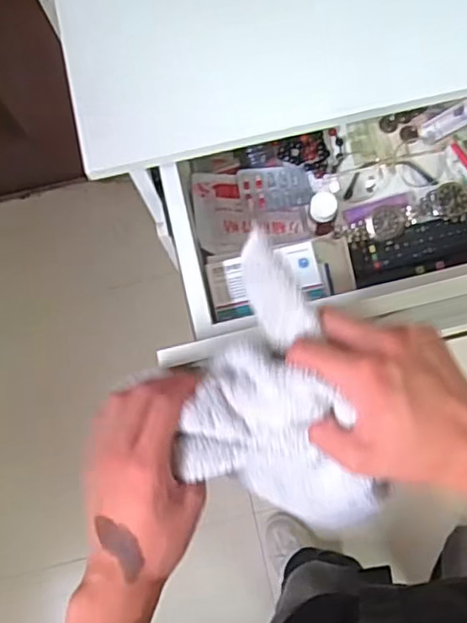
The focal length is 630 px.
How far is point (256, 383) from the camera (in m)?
0.371
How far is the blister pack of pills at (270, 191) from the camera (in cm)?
71.0
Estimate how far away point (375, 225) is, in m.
0.674
